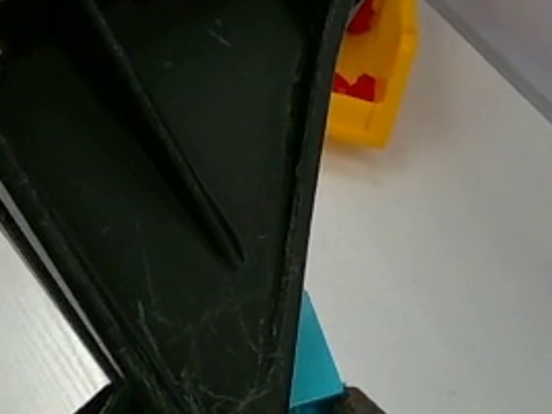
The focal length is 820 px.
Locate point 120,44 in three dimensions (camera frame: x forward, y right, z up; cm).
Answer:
(12.8, -2.4, 2.5)

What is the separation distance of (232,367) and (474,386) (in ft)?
1.29

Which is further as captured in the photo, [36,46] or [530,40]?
[530,40]

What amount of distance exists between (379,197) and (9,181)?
0.46 metres

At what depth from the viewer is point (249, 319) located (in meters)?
0.12

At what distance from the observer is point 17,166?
11.3cm

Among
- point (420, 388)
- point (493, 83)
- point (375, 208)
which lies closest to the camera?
point (420, 388)

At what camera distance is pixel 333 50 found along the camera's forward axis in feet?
0.44

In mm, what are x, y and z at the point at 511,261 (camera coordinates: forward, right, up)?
(546, 155, -37)

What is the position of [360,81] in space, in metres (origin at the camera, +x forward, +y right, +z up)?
(0.586, 0.059, 0.086)

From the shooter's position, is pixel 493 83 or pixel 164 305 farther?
pixel 493 83

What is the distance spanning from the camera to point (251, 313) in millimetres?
124

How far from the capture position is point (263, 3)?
0.445 feet

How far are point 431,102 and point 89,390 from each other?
0.33 metres

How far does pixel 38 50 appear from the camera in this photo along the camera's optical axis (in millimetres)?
123

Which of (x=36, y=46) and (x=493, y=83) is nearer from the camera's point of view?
(x=36, y=46)

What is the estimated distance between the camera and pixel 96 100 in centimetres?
12.4

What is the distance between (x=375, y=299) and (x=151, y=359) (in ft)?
1.31

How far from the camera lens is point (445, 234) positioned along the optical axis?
21.63 inches

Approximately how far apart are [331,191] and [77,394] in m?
0.22

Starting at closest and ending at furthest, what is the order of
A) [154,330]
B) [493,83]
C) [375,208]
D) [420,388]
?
[154,330], [420,388], [375,208], [493,83]

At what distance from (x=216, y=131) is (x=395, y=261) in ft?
1.35

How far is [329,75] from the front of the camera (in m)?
0.13
